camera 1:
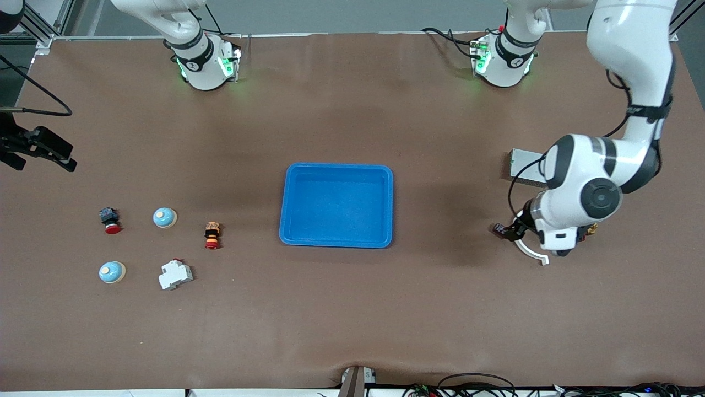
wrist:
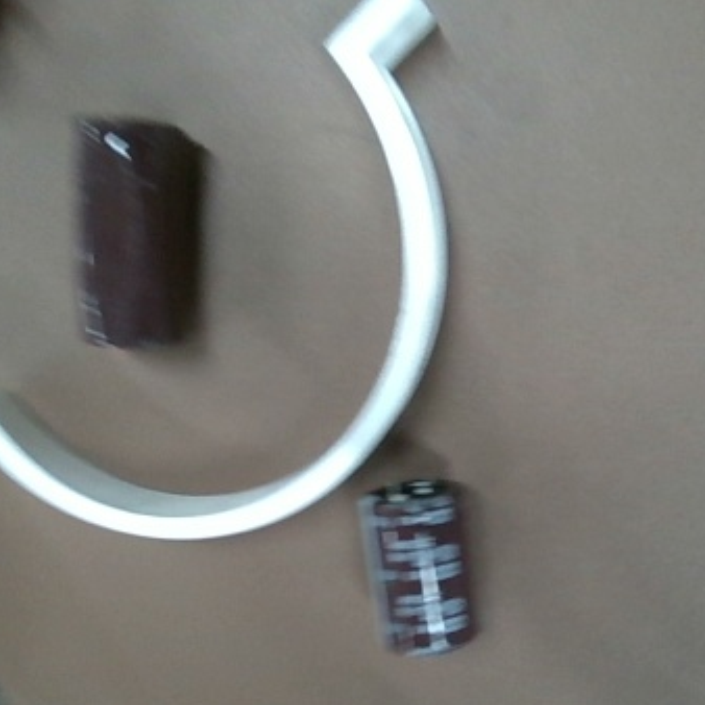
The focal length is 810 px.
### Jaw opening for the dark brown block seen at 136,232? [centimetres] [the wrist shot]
around 3.7 centimeters

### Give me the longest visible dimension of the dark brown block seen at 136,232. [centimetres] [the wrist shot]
around 6.1 centimeters

